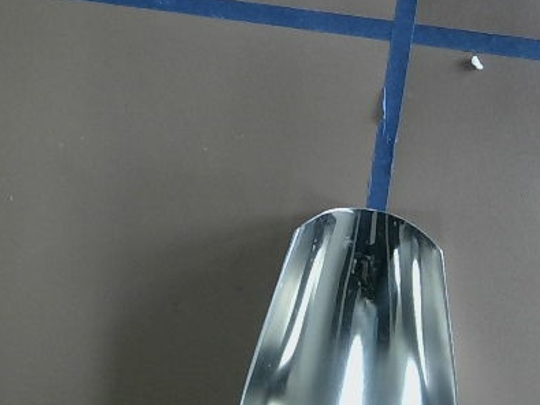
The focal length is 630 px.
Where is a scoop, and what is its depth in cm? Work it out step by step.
Location: (347, 386)
Edges: (253, 359), (454, 359)
Span in pixels = 454 - 253 = 201 px
Physical span ≈ 9.5 cm
Distance = focal length × physical span / span in pixels = 630 × 9.5 / 201 = 29.8 cm
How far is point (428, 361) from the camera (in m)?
0.298
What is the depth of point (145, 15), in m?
0.321
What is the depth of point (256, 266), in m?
0.321
